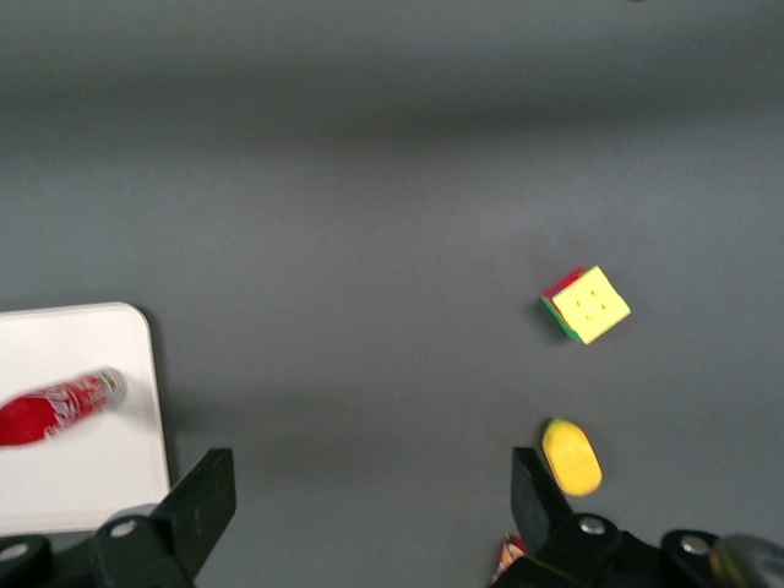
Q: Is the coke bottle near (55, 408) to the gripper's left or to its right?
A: Horizontally, the coke bottle near (55, 408) is offset from the gripper to the left.
